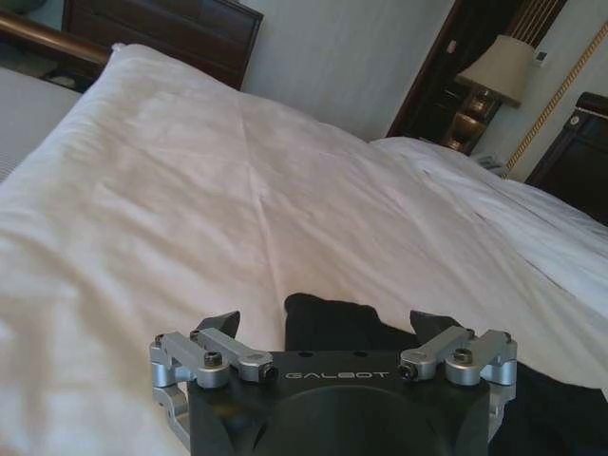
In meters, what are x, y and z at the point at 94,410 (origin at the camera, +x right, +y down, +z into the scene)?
(-0.135, 0.113, 0.236)

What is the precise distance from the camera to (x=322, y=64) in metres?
3.227

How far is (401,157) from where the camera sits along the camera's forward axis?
1515 mm

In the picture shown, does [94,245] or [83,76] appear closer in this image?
[94,245]

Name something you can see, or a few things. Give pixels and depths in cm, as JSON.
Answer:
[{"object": "black shirt", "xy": [332, 333], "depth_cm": 37.0}]

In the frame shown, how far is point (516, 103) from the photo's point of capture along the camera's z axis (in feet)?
7.427

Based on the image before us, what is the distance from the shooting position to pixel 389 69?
3393 millimetres

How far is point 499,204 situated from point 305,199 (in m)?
0.734

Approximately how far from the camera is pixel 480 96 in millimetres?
2367

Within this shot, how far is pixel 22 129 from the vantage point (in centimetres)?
83.9

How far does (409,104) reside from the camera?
3506 mm

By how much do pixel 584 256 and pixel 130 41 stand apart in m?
2.682

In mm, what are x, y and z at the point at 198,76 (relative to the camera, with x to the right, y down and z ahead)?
(-334, -484, 1152)

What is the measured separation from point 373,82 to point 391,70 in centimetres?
19.0

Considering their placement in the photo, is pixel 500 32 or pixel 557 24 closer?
pixel 557 24

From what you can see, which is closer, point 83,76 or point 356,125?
point 83,76

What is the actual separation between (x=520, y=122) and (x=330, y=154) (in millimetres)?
1890

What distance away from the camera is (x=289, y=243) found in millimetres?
505
